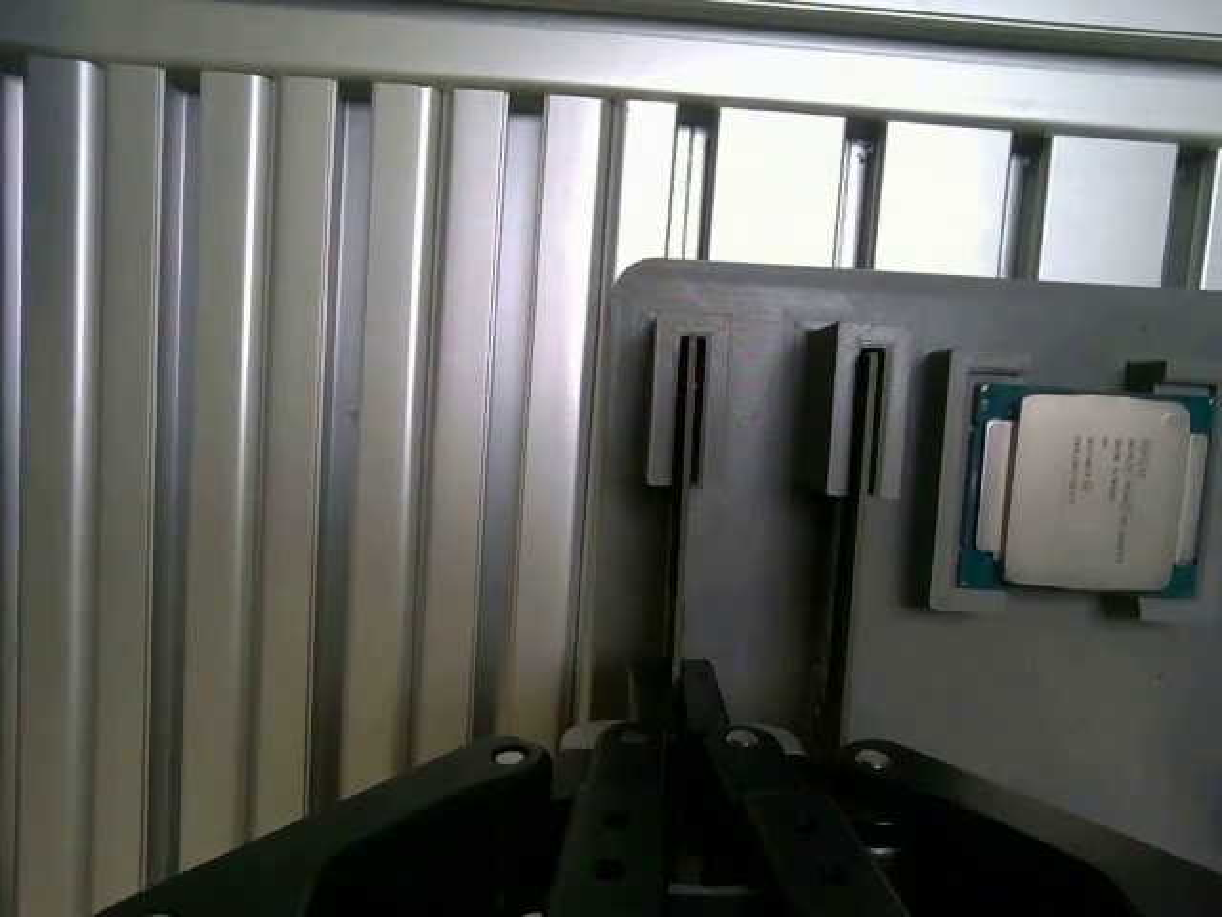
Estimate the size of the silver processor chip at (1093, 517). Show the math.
Real size ≈ 4.2 cm
Edge pixels: (1085, 589), (1107, 395)
Size in the image = √((1107 - 1085)² + (589 - 395)²) = 195 px
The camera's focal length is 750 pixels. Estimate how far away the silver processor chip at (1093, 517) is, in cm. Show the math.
Distance = focal length × real size / size in the image = 750 × 4.2 / 195 = 16.2 cm
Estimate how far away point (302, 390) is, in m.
0.179
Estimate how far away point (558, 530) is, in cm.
18.1
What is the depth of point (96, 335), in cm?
17.8
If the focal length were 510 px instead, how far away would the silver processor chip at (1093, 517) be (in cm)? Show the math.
Distance = focal length × real size / size in the image = 510 × 4.2 / 195 = 11.0 cm
